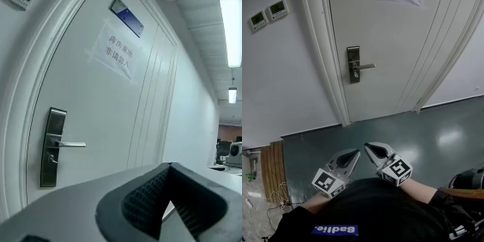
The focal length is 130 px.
The lock at (x=52, y=148) — depth?
Options: 563 millimeters | 312 millimeters | 1015 millimeters
563 millimeters
Give the depth of the spot at pixel (x=117, y=148) relative to the camera.
Options: 1185 millimeters | 1728 millimeters | 812 millimeters
812 millimeters
please estimate depth for the spot at pixel (x=200, y=52)
Options: 862 millimeters | 3204 millimeters | 447 millimeters | 1661 millimeters
1661 millimeters
Tell me the distance from the viewpoint to the spot at pixel (x=182, y=116).
Options: 803 millimeters | 1408 millimeters
1408 millimeters
How much greater is the camera distance to the spot at pixel (x=186, y=71) than to the spot at pixel (x=166, y=19)?
Options: 4262 millimeters | 464 millimeters | 2035 millimeters | 972 millimeters
464 millimeters
